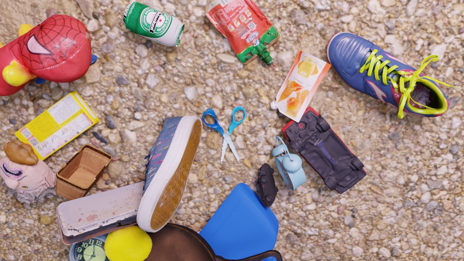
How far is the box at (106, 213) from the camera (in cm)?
63.7
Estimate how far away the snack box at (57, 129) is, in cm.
66.9
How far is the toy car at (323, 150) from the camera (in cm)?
66.0
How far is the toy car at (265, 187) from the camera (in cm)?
69.3
